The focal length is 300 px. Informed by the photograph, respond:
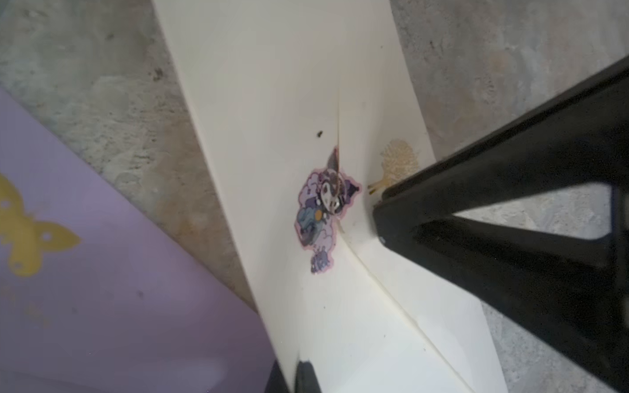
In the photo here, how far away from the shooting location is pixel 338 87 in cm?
11.3

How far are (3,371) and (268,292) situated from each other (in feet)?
0.24

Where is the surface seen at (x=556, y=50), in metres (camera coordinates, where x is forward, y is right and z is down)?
(0.173, 0.126, -0.072)

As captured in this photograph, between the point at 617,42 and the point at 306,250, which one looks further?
the point at 617,42

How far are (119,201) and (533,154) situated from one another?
10.6 cm

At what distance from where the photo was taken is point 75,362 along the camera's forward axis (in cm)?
7.6

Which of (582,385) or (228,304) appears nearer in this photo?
(228,304)

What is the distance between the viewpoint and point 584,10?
0.18 metres

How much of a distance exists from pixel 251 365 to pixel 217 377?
12 millimetres

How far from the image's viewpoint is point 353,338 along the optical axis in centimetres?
11.5

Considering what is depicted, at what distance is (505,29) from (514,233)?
4.19 inches

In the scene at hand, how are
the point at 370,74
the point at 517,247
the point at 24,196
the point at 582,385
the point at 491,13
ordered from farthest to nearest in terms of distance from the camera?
the point at 582,385 > the point at 491,13 > the point at 370,74 > the point at 517,247 > the point at 24,196

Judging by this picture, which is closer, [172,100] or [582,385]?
[172,100]

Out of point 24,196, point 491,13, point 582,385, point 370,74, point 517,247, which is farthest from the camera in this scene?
point 582,385

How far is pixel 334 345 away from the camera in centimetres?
11.1

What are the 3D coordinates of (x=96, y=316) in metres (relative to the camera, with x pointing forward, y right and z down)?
(0.079, -0.063, 0.032)

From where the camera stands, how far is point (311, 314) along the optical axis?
10.7 cm

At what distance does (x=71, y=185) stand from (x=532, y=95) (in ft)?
0.67

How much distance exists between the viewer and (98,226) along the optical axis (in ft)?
0.26

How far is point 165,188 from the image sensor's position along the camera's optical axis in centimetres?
8.9

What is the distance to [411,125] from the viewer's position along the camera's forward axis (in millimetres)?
129

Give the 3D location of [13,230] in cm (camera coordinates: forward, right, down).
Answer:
(7.1, -8.1, 0.8)

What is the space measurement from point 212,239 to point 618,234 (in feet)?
0.33
